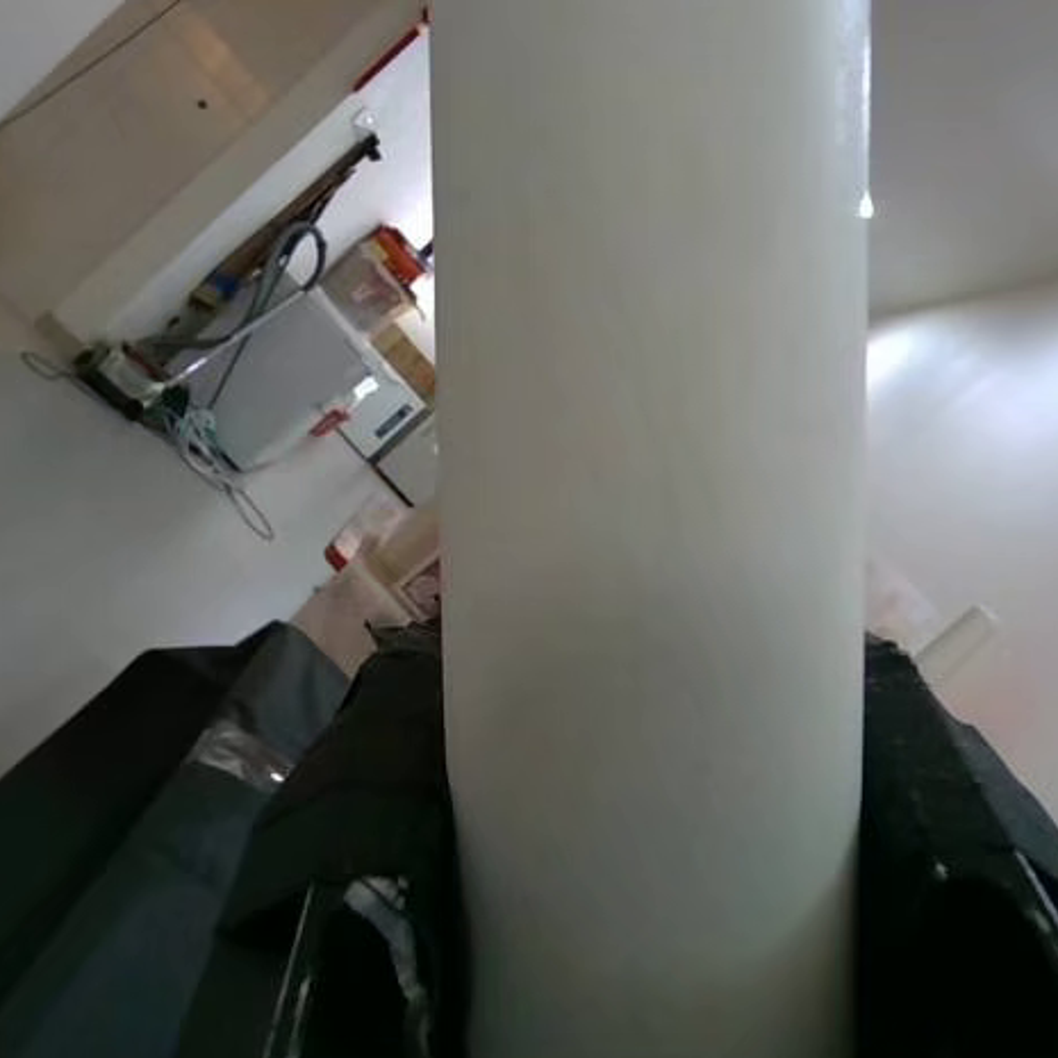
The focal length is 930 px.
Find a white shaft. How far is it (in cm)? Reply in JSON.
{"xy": [647, 160], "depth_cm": 5.7}
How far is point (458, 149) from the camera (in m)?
0.064
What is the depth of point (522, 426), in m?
0.060
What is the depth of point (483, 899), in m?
0.064
